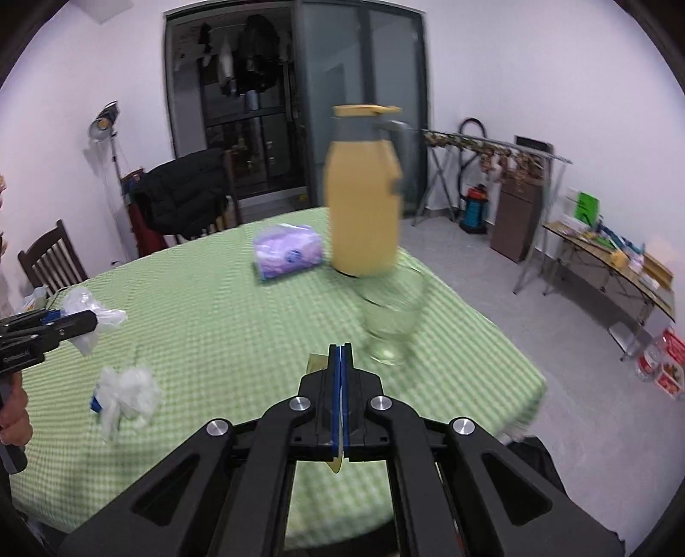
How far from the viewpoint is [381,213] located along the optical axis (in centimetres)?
43.5

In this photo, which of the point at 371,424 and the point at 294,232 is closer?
the point at 371,424

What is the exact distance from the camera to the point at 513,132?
1.67 m

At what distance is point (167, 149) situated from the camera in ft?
4.67

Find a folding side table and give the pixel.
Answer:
[608, 266]

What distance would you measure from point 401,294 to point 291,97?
10.878ft

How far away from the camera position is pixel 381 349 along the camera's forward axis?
0.32 metres

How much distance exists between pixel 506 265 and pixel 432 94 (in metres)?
1.76

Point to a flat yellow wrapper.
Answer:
(317,363)

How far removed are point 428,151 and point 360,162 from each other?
2.45m

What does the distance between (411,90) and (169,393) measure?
2.76 metres

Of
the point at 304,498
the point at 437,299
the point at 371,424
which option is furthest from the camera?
the point at 437,299

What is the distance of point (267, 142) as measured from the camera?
3135 mm

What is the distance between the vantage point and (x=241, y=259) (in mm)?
592

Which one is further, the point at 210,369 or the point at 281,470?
the point at 210,369

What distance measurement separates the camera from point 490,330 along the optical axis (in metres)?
0.36

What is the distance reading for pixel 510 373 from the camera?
290 mm

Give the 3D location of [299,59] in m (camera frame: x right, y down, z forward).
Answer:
(-0.328, -1.774, 1.497)

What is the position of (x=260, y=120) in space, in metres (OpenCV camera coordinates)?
(-1.089, -2.209, 2.935)
